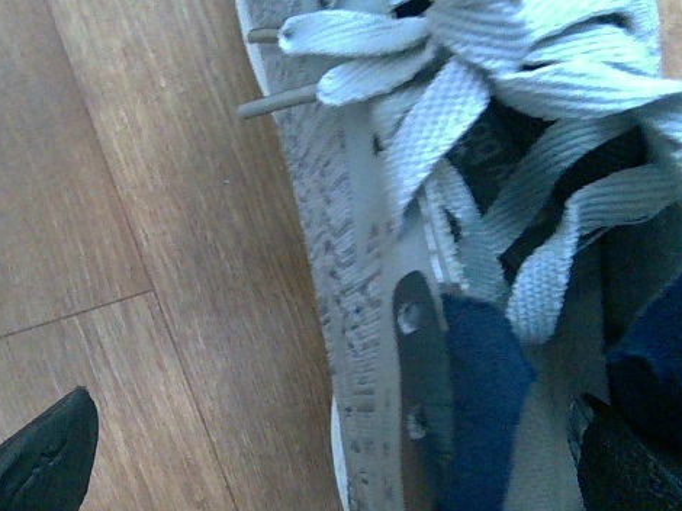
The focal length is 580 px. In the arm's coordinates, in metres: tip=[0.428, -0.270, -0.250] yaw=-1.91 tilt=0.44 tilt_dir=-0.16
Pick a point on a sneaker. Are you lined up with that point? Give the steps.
Sneaker: pixel (518, 221)
Where the gripper would land: (324, 392)
Error right in the image ≈ 0.029 m
Error up in the image ≈ 0.032 m
Image right, in the arm's axes = (cos(yaw), sin(yaw)) = (cos(-1.91), sin(-1.91)) = (-0.333, -0.943)
Image up, in the arm's axes = (-sin(yaw), cos(yaw)) = (0.943, -0.333)
Move = error right × image right + error up × image up = 0.029 × (-0.333, -0.943) + 0.032 × (0.943, -0.333) = (0.021, -0.038) m
New position = tip + move = (0.428, -0.270) + (0.021, -0.038) = (0.449, -0.308) m
Length of the move = √(0.021² + (-0.038)²) = 0.043 m
Lined up (within 0.02 m)? 0.043 ≥ 0.02, so no
